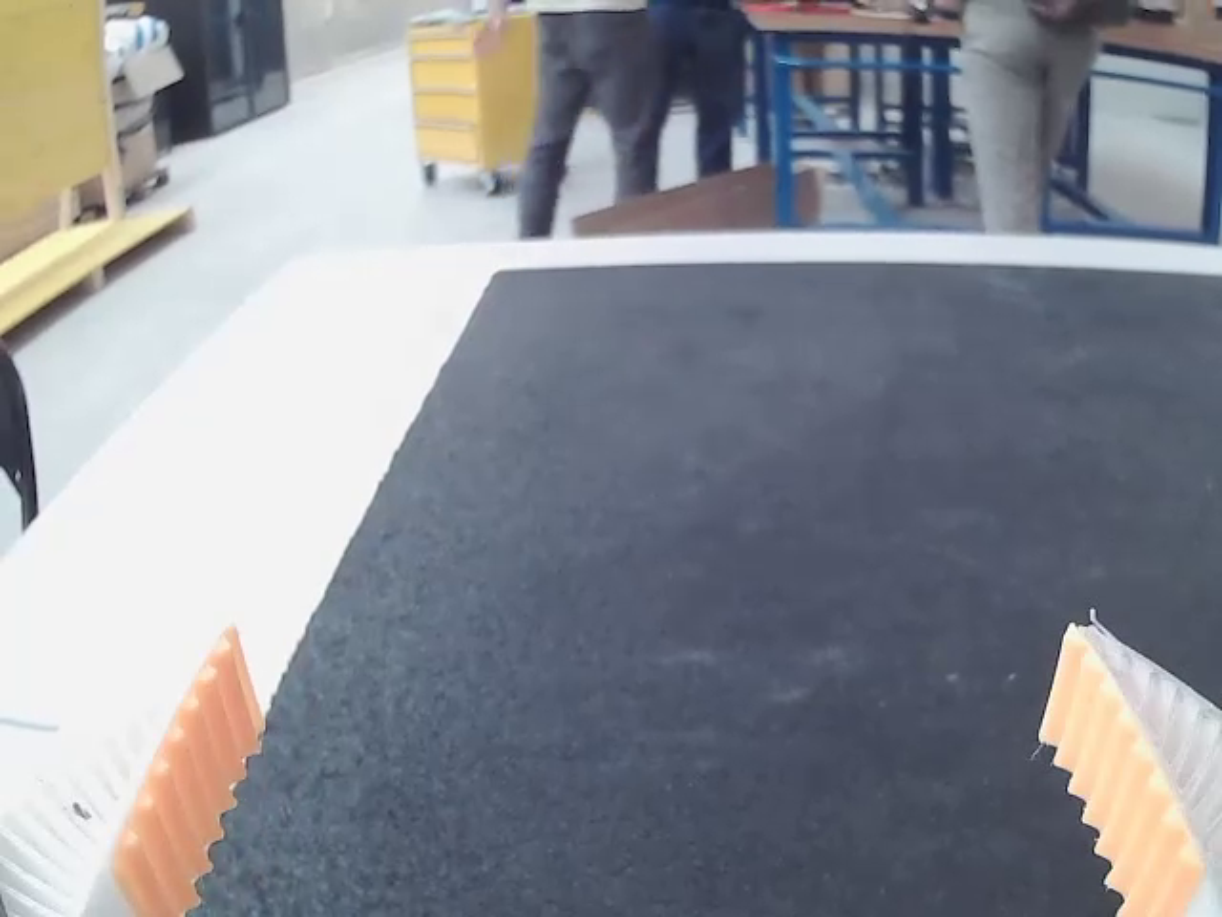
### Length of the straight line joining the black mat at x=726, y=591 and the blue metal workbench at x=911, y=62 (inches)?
113.1in

